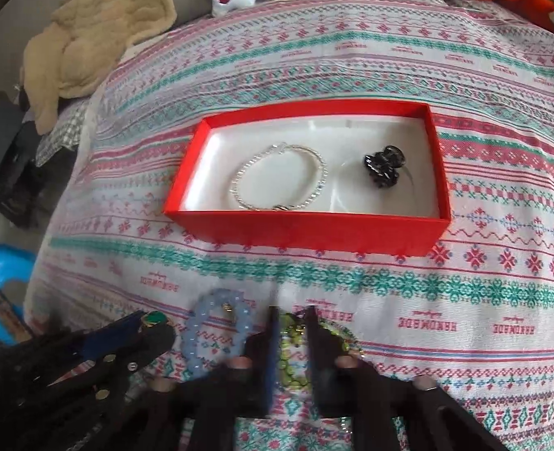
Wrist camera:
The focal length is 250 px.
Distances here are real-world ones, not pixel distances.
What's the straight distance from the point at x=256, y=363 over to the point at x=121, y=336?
Looks like 106 millimeters.
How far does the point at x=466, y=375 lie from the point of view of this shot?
Somewhere near 106 millimeters.
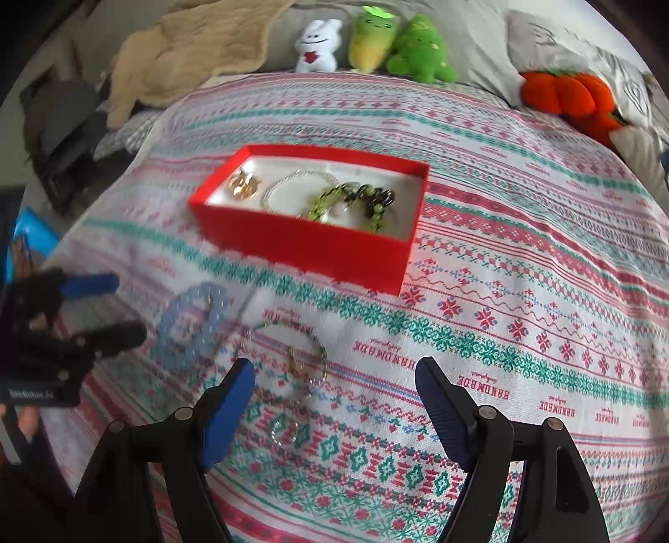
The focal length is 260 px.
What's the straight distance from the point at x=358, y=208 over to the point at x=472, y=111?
Looks like 325 millimeters.
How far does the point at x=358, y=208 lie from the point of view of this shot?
Somewhere near 176 millimeters.
